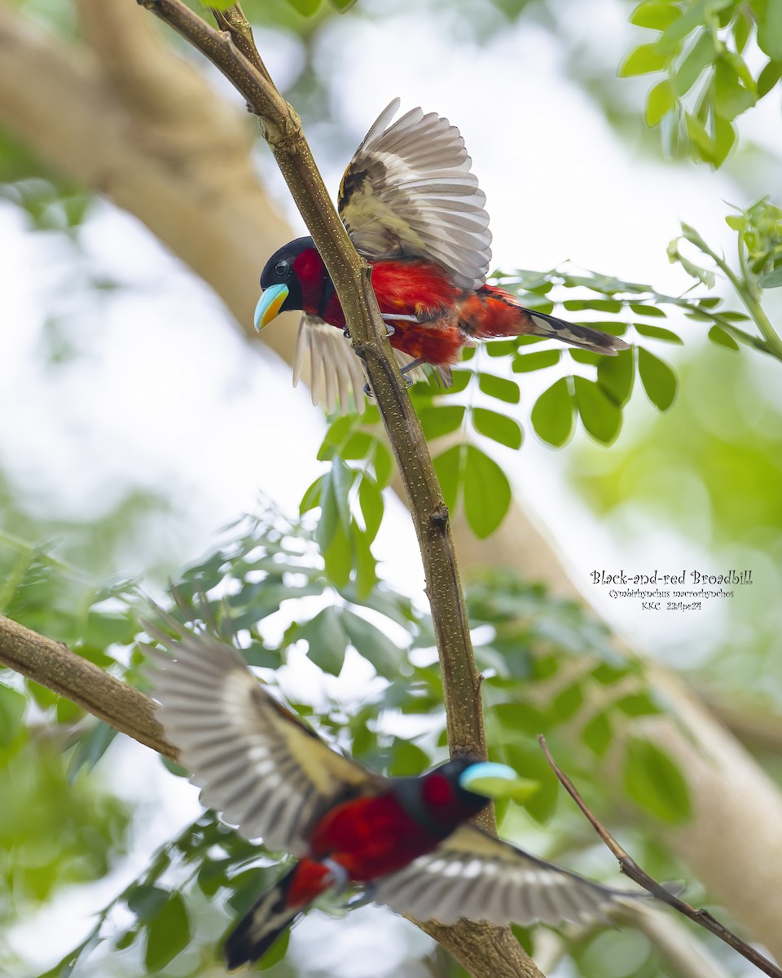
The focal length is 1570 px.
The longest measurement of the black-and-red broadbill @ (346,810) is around 290 millimeters.
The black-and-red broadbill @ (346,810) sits 913 millimeters from the camera.
